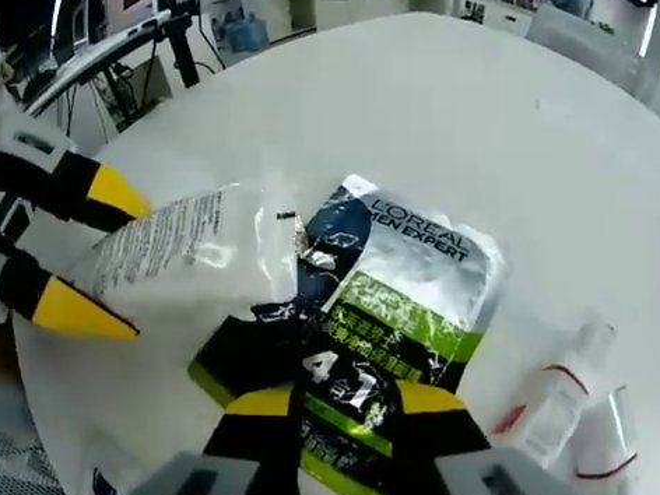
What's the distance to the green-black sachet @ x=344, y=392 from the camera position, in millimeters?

Approximately 118 mm.

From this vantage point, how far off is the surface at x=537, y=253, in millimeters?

Approximately 151 mm.

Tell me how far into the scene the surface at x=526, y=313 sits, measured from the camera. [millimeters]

Approximately 130 mm.

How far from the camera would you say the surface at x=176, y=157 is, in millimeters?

Approximately 246 mm.

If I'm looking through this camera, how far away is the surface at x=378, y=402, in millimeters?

Approximately 114 mm.

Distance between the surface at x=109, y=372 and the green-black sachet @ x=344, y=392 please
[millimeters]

Approximately 142 mm.

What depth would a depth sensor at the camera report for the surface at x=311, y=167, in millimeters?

Approximately 211 mm.

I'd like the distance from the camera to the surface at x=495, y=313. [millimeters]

Approximately 133 mm.

